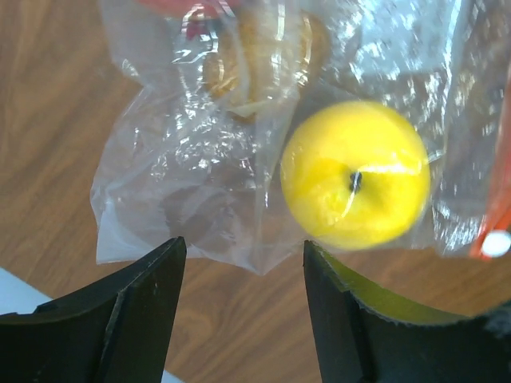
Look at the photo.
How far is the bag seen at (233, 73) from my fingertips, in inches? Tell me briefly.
I'd put it at 4.1 inches.
